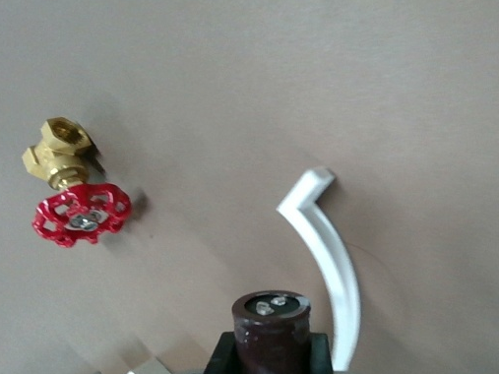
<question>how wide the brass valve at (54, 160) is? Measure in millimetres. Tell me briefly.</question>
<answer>My estimate is 33 millimeters.</answer>
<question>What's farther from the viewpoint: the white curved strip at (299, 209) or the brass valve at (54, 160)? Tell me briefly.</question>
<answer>The brass valve is deeper.</answer>
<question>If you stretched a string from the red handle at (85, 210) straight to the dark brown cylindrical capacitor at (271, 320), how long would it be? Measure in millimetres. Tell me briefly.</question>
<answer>approx 136 millimeters</answer>
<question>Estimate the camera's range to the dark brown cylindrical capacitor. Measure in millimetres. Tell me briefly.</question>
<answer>About 134 millimeters.</answer>
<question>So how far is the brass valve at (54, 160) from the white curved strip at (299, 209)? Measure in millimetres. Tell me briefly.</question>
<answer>Looks like 152 millimeters.</answer>
